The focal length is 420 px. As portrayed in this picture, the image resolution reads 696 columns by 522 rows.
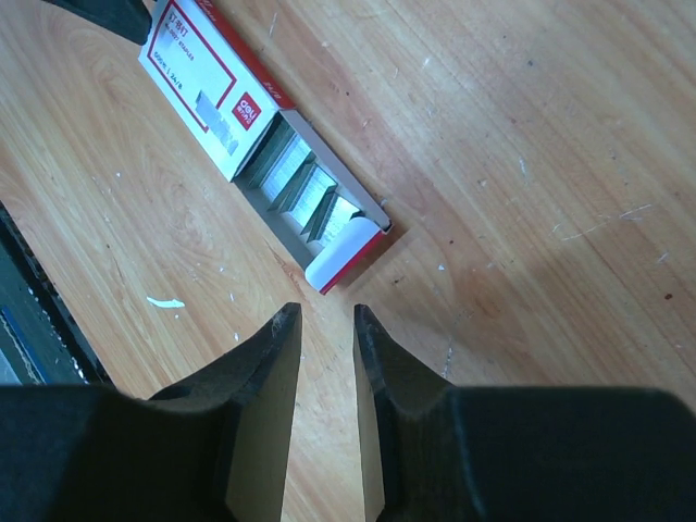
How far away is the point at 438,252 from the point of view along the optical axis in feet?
0.458

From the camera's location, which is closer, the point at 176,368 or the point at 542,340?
the point at 542,340

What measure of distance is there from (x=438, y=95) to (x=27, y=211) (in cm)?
30.8

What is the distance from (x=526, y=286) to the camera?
12.7 centimetres

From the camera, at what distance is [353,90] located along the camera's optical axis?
0.140 meters

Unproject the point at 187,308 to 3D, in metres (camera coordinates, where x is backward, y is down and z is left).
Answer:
(-0.224, 0.027, 0.084)

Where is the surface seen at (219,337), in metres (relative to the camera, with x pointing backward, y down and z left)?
(-0.216, 0.041, 0.064)

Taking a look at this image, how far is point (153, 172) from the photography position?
0.685 ft

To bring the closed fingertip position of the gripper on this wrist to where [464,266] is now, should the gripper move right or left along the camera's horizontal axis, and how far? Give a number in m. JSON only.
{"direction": "right", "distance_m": 0.045}

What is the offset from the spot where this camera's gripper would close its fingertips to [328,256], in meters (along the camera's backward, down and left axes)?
(-0.002, -0.020, -0.001)

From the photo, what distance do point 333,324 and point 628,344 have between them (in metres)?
0.101

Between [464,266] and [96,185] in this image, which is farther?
[96,185]

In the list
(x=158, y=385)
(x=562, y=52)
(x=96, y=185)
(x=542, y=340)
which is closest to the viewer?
(x=562, y=52)

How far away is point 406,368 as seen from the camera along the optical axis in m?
0.089

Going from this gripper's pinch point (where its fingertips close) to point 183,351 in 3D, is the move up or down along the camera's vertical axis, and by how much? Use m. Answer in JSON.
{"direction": "down", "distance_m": 0.033}

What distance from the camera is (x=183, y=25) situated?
0.156 metres

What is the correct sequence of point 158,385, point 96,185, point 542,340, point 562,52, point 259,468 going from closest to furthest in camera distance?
point 259,468 < point 562,52 < point 542,340 < point 96,185 < point 158,385

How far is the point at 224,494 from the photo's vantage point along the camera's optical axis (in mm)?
64

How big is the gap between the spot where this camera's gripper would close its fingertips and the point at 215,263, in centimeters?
7.8

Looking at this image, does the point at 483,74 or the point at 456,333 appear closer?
the point at 483,74

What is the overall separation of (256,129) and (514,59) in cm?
8.7

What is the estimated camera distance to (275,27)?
0.150 metres

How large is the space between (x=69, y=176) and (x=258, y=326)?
162mm

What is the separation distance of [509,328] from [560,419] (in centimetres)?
10.8

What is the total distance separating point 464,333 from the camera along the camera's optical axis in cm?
14.3

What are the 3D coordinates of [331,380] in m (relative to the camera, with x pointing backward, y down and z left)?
(-0.182, 0.052, 0.006)

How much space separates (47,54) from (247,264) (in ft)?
0.566
